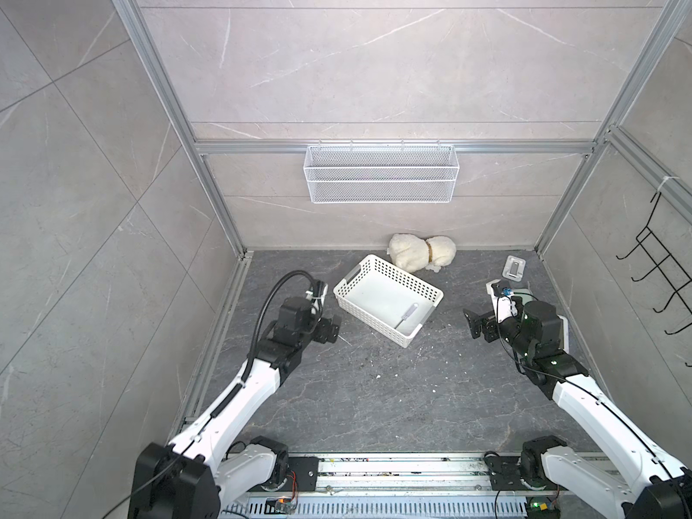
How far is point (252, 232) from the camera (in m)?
1.22
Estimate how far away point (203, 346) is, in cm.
102.4
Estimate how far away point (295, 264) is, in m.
1.19
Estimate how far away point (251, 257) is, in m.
1.22
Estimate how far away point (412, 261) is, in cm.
110.4
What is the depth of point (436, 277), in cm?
114.9
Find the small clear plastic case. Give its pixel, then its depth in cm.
(514, 265), 116.2 cm
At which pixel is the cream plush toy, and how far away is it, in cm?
(411, 253), 108.8 cm
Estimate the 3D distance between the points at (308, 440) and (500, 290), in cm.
60.1
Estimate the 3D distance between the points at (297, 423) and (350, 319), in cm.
33.8
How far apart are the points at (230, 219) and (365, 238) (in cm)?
49.8
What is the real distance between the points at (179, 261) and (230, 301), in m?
0.25
